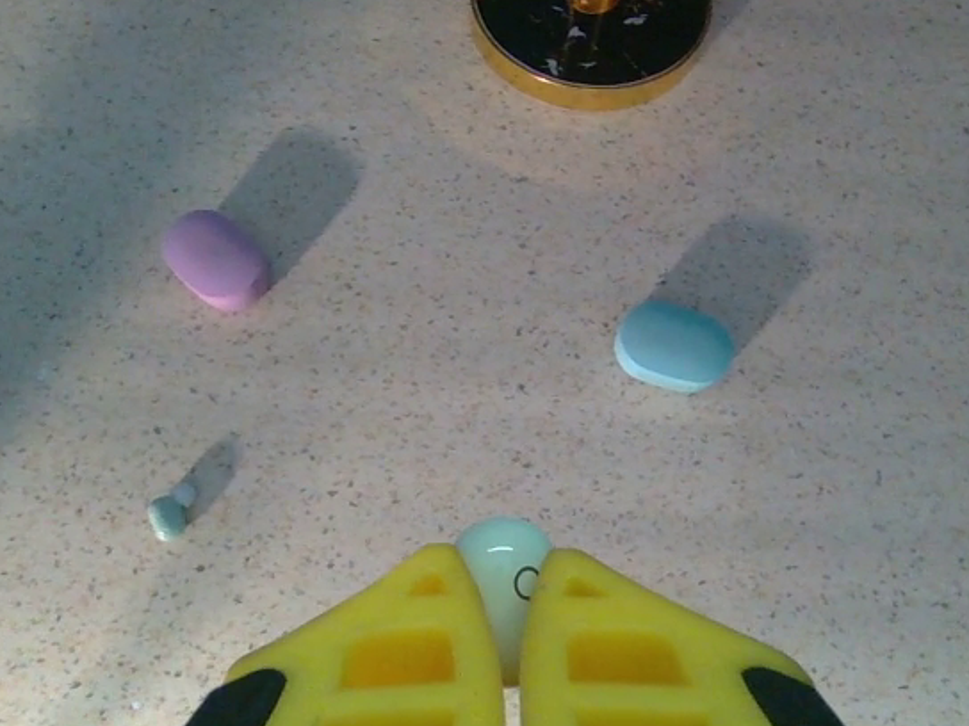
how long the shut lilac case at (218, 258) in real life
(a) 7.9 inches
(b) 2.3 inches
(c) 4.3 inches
b
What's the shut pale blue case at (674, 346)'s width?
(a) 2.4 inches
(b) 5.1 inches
a
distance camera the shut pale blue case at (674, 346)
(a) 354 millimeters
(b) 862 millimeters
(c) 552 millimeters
a
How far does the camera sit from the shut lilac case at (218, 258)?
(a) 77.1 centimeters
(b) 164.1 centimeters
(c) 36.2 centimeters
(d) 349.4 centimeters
c
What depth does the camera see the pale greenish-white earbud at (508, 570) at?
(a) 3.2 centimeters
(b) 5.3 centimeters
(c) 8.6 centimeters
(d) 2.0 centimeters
c
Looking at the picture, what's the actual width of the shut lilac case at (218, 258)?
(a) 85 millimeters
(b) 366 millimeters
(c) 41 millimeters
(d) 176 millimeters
c
